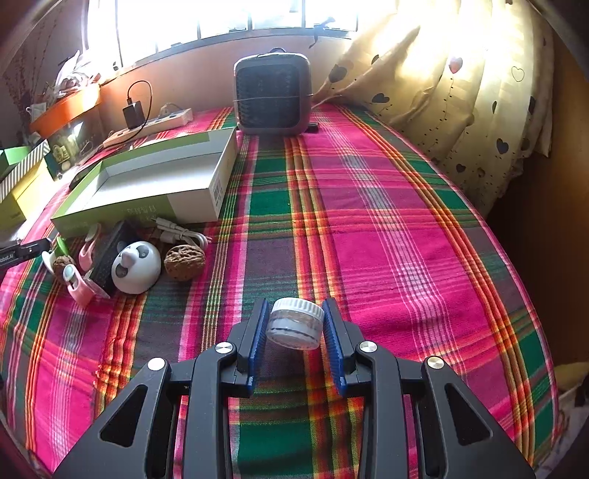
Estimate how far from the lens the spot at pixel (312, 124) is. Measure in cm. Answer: I'd say 33 cm.
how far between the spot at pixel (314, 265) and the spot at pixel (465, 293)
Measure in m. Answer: Looks like 0.12 m.
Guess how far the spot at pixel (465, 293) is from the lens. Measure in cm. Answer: About 13 cm from the camera.
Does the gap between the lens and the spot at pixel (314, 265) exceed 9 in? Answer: no
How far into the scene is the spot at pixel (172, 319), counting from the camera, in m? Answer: About 0.13 m.
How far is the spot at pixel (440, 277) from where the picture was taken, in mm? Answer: Close to 146 mm.
